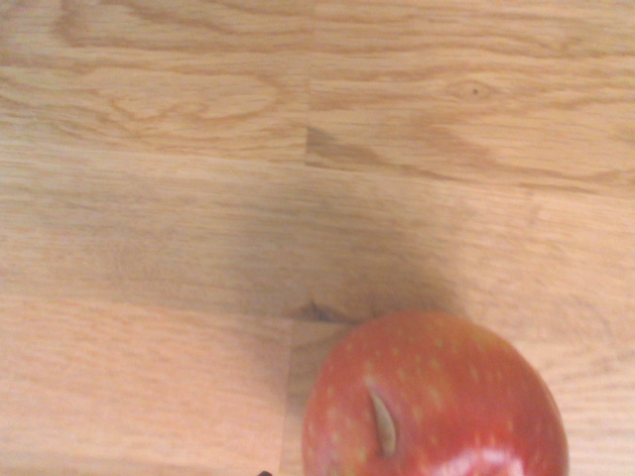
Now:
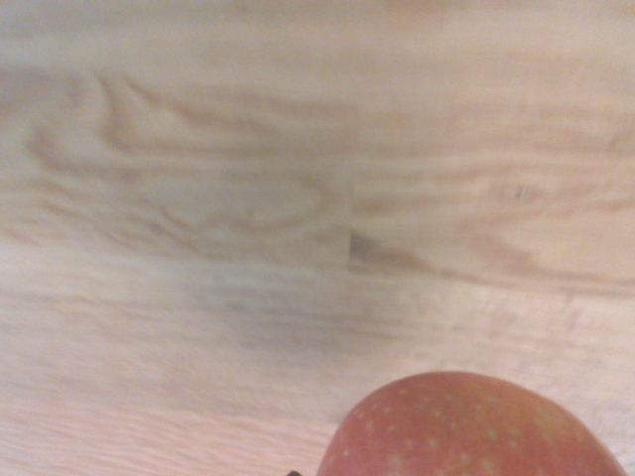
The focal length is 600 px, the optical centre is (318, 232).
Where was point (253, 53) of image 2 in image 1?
out of view
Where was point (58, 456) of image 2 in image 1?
out of view
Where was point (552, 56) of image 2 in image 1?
out of view
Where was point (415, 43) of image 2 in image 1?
out of view
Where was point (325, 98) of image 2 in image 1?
out of view
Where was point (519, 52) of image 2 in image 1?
out of view
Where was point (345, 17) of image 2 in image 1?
out of view
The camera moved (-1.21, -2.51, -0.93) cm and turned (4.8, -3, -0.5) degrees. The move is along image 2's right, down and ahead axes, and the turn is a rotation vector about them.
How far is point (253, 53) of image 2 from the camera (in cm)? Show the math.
Match in image 1: out of view, so can't triangulate
Depth ~ 19.3 cm
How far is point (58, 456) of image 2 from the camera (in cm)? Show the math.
Match in image 1: out of view, so can't triangulate
Depth ~ 31.7 cm
